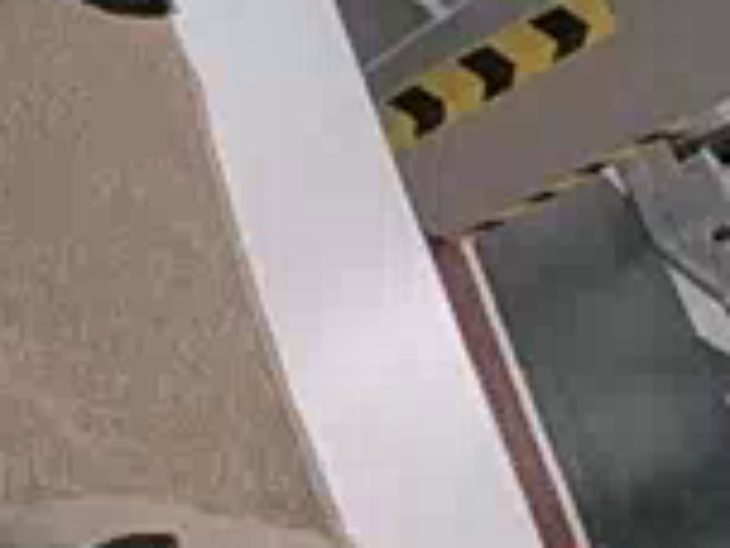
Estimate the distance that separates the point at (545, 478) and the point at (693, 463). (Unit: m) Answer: 2.10 meters
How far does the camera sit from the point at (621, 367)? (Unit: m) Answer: 4.52 meters
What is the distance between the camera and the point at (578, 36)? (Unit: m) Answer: 2.29 meters
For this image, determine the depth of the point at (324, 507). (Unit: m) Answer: 0.34 meters
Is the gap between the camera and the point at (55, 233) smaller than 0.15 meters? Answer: no
